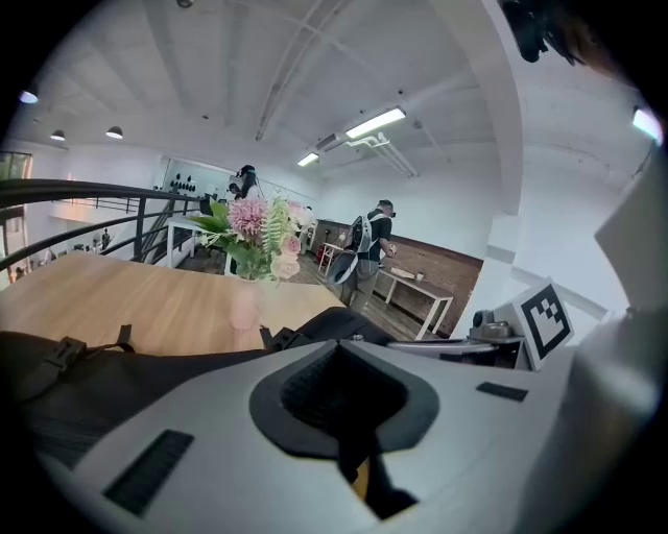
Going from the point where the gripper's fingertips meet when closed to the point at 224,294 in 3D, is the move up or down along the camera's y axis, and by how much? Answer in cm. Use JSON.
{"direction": "down", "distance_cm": 4.4}

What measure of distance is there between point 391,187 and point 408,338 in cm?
310.9

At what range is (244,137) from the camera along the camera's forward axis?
3.849 m

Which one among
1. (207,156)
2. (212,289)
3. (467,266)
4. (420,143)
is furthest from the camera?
(207,156)

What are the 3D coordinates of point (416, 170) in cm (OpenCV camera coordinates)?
(172.3, -195.4, 278.8)

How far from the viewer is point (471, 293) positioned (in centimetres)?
194.6

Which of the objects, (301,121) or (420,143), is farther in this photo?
(301,121)

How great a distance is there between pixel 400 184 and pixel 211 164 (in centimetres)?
554.3

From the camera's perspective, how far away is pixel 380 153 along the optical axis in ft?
8.080

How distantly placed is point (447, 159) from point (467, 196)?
812 mm

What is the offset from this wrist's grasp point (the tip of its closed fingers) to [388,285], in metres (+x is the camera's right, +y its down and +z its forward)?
(1.139, 0.403, 3.099)

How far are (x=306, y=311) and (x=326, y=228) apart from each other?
4.921 meters

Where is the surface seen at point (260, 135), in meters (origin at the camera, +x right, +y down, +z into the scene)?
(-2.222, -3.875, 3.680)

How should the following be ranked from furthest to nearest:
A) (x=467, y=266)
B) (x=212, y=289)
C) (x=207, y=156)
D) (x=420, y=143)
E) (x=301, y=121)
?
1. (x=207, y=156)
2. (x=301, y=121)
3. (x=420, y=143)
4. (x=467, y=266)
5. (x=212, y=289)

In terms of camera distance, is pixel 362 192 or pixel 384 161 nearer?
pixel 384 161

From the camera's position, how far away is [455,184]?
2.198 meters

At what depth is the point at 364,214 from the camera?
12.762 ft

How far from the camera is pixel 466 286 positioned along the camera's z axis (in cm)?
203.4

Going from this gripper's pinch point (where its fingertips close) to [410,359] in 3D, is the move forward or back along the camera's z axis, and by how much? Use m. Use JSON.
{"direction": "back", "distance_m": 0.039}

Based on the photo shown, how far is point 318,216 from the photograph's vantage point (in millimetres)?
5678

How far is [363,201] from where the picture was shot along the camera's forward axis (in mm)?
3954

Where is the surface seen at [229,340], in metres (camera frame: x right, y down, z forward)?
(-0.224, 0.164, 0.278)

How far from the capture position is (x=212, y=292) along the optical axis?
0.411 m

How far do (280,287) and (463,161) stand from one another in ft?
11.406

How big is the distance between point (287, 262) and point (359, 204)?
4.208m

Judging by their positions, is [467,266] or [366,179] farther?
[366,179]

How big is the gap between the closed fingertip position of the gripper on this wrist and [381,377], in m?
0.046
